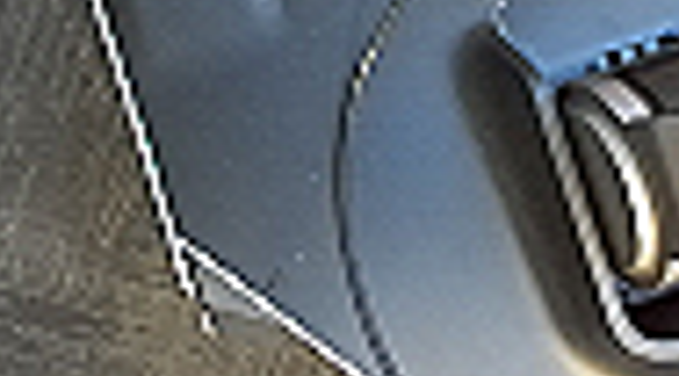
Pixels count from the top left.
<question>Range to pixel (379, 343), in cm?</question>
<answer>39.6 cm.</answer>
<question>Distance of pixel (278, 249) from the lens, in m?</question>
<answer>0.399 m.</answer>
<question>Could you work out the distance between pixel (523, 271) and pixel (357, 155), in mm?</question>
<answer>127 mm.</answer>
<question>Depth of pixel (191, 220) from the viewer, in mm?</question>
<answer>398 mm.</answer>
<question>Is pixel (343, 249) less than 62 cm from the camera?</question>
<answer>Yes.</answer>
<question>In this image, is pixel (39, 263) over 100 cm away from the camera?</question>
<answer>No.</answer>
